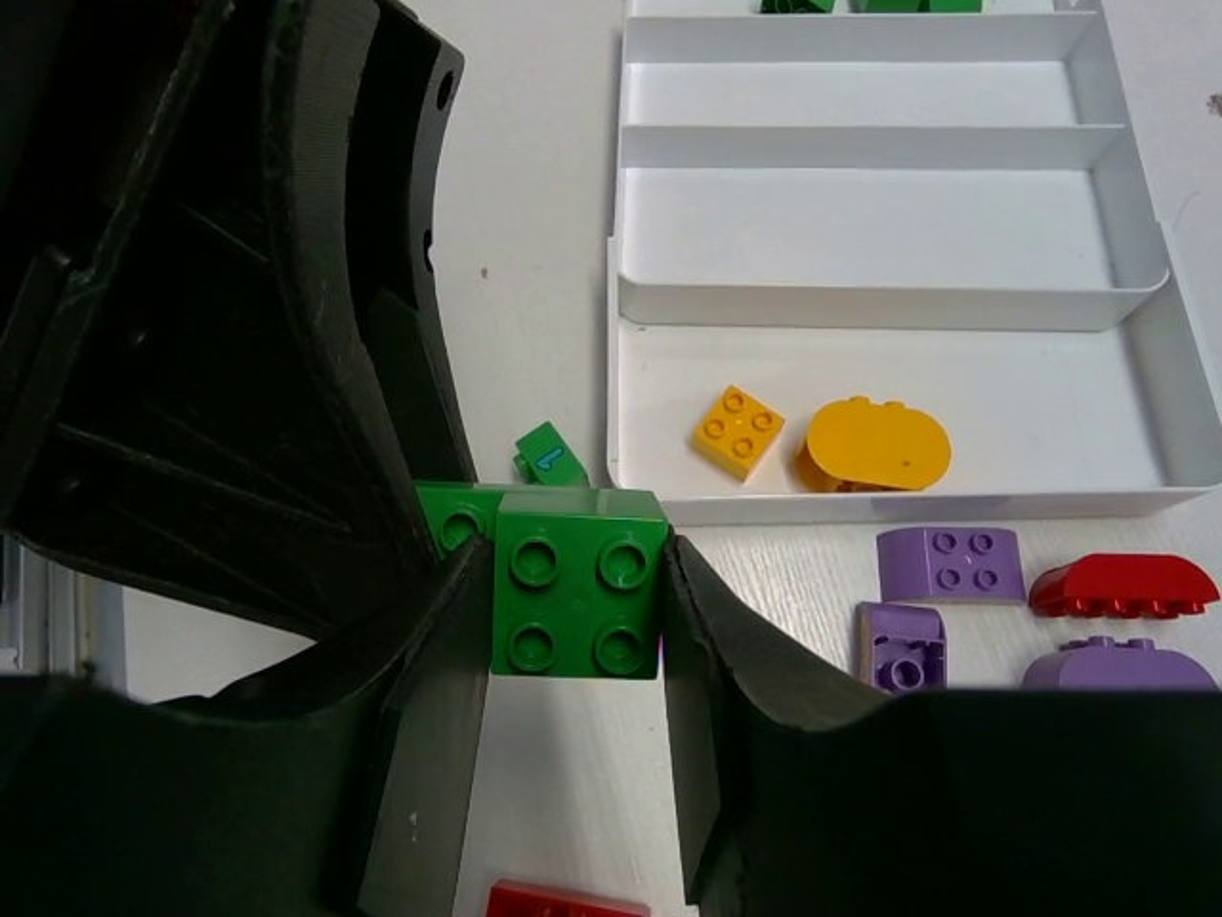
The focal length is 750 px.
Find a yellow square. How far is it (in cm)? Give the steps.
Location: (739, 428)
Endpoints: (716, 463), (758, 401)
Size in the image = √((758 − 716)² + (463 − 401)²) = 75 px
Physical size ≈ 3.5 cm
Distance = focal length × physical size / size in the image = 750 × 3.5 / 75 = 35.0 cm
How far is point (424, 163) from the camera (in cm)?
15.1
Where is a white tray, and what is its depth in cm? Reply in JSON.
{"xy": [888, 209], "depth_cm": 40.7}
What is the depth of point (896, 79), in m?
0.44
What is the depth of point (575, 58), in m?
0.46
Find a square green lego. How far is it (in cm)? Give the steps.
Location: (579, 553)
Endpoints: (578, 674), (584, 491)
Size in the image = √((584 − 578)² + (674 − 491)²) = 183 px
Physical size ≈ 3.5 cm
Distance = focal length × physical size / size in the image = 750 × 3.5 / 183 = 14.3 cm
